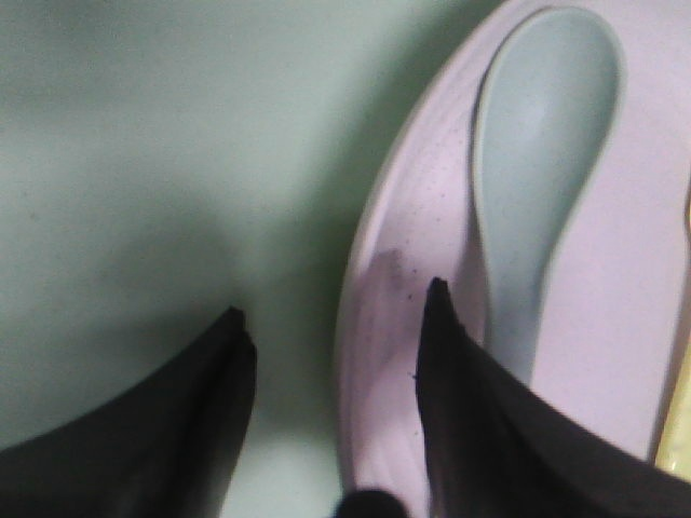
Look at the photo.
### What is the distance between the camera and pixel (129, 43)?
Estimated at 10.8 centimeters.

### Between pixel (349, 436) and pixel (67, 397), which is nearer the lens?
pixel (67, 397)

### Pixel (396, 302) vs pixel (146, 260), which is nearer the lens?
Going with pixel (146, 260).

